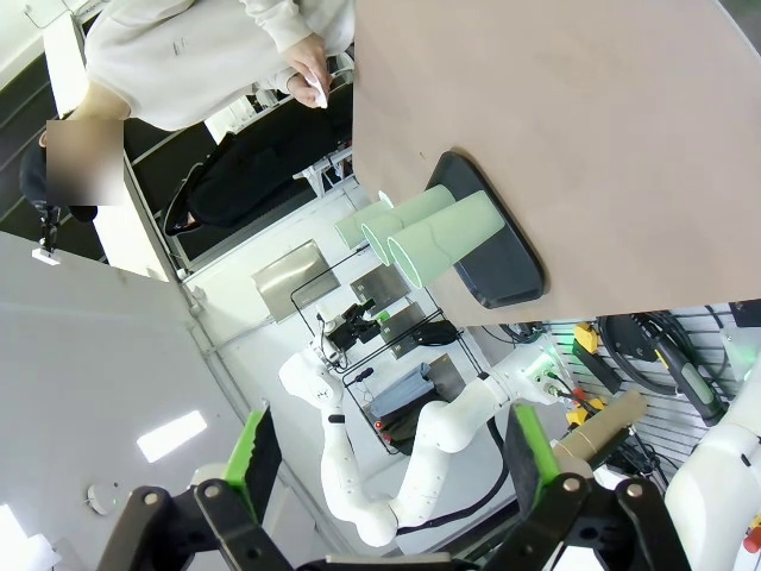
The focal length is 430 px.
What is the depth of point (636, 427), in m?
0.831
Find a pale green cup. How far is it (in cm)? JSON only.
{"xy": [426, 249], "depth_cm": 56.6}
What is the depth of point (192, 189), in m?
2.431
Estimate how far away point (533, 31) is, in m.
0.323
